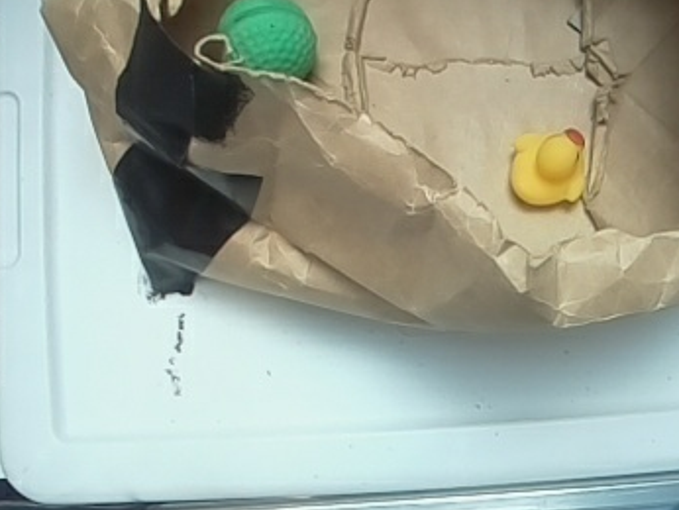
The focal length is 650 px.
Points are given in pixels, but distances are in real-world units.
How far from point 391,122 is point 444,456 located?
15.2 centimetres

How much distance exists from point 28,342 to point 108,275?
1.90 inches

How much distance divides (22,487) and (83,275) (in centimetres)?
10.1

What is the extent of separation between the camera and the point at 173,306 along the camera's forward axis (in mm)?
297

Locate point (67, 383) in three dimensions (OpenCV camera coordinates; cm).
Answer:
(-12.5, 5.8, 29.6)

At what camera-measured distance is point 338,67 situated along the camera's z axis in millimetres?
308

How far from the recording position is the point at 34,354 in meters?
0.298

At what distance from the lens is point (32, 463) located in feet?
0.950

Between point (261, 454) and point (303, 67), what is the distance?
16.7 centimetres

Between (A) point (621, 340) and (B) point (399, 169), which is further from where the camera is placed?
(A) point (621, 340)

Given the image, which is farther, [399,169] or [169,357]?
[169,357]

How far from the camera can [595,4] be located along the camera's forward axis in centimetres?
29.8

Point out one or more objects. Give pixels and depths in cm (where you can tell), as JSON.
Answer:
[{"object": "green ball", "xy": [267, 32], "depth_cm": 26.9}, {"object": "brown paper basin", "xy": [434, 273]}, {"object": "yellow duck", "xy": [548, 171], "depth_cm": 27.5}]

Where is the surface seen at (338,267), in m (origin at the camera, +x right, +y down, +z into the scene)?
(-0.001, 0.004, 0.227)

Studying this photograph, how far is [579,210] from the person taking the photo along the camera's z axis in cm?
28.7

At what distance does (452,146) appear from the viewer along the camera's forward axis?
0.982 feet

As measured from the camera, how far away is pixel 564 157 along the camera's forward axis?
271 mm

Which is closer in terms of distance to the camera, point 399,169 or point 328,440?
point 399,169
